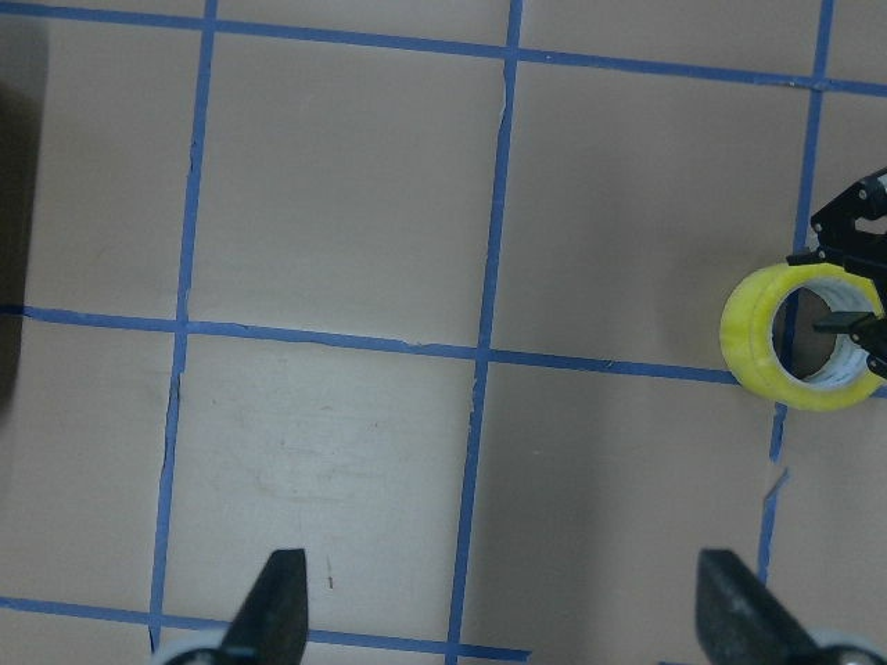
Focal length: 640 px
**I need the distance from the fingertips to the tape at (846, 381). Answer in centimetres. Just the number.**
41.8

